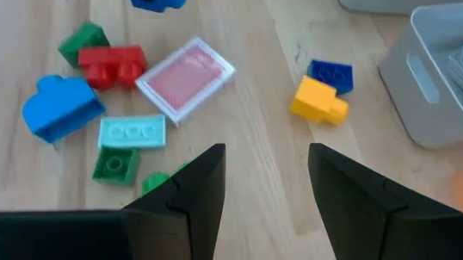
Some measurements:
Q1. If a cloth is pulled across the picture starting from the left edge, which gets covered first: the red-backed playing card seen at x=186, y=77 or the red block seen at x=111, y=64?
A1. the red block

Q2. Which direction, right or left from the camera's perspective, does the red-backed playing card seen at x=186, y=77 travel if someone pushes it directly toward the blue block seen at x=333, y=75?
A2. right

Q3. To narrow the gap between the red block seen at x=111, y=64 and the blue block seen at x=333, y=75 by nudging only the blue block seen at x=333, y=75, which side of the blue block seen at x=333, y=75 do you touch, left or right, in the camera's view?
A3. right

